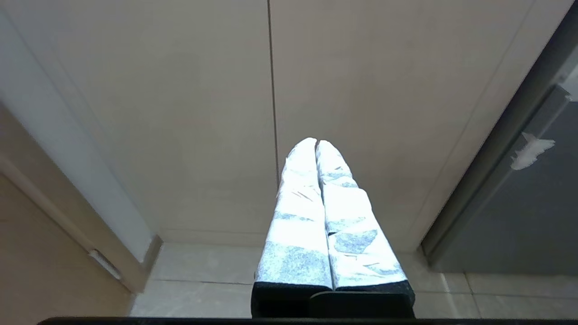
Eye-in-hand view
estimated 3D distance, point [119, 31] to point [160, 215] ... 66.5 cm
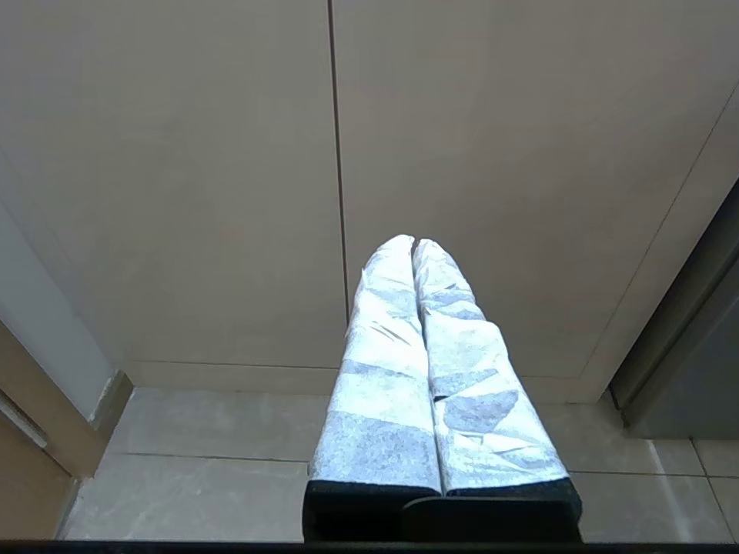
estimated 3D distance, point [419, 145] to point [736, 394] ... 74.4 cm
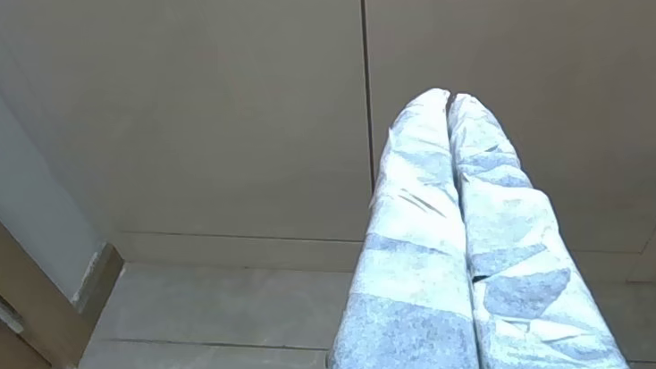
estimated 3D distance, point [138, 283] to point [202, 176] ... 32.1 cm
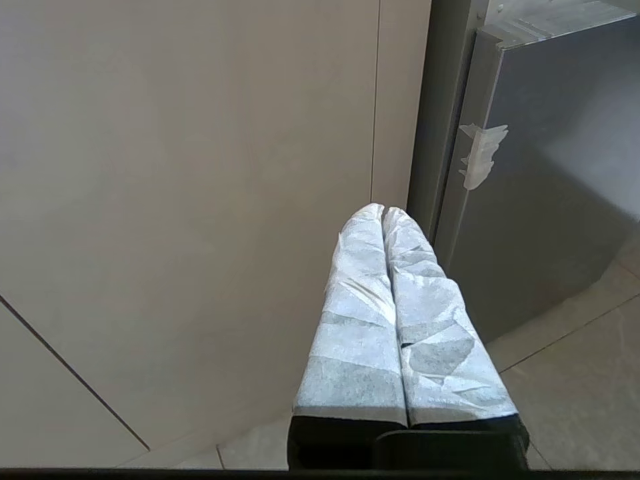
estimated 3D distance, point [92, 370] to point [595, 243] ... 101.2 cm
